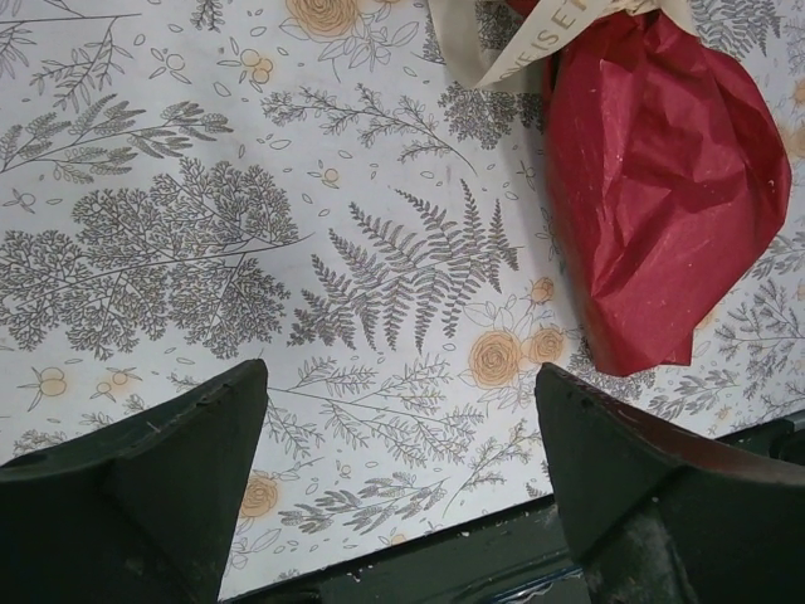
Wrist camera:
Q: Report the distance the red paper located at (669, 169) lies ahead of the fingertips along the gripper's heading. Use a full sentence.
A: To be level with the red paper located at (669, 169), the gripper must still advance 15 centimeters.
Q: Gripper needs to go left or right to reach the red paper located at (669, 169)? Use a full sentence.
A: The red paper located at (669, 169) is positioned to the gripper's right.
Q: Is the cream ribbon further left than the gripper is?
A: Nope
